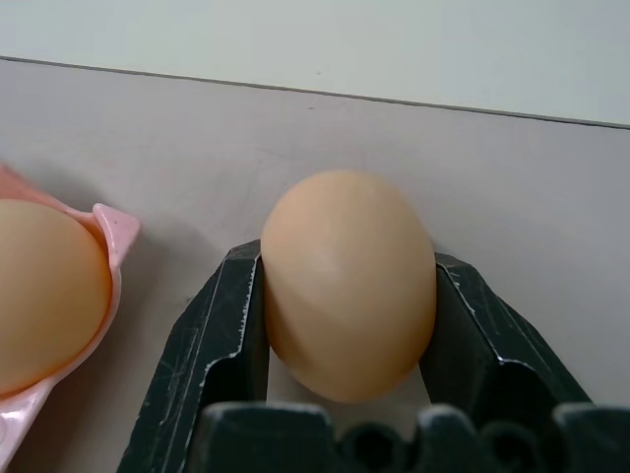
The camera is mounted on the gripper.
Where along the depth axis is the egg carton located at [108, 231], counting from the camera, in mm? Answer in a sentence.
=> In this image, the depth of the egg carton located at [108, 231] is roughly 90 millimetres.
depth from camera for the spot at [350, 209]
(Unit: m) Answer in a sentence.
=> The spot at [350, 209] has a depth from the camera of 0.074 metres.
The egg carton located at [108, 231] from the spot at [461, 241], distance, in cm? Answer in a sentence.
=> The distance of the egg carton located at [108, 231] from the spot at [461, 241] is about 9.0 centimetres.
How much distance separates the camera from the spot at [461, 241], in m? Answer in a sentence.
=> The camera is separated from the spot at [461, 241] by 0.107 metres.
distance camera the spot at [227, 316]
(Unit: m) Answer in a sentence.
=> The distance between the lens and the spot at [227, 316] is 0.063 metres.
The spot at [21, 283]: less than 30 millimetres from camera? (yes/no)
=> No
